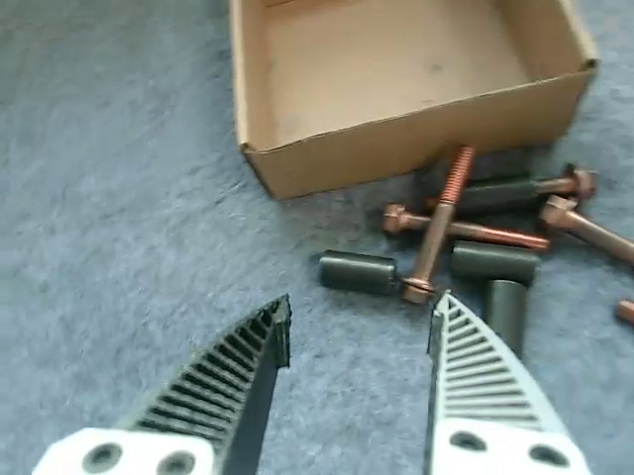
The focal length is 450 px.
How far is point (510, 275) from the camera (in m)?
0.190
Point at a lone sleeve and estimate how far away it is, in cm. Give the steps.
Pixel: (357, 272)
Edges: (319, 267), (399, 278)
Span in pixels = sqrt((399 - 319)^2 + (278 - 267)^2) = 81 px
Actual span ≈ 3.7 cm
Distance = focal length * actual span / span in pixels = 450 * 3.7 / 81 = 20.6 cm
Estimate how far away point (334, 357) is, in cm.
20.4
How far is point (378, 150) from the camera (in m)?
0.213
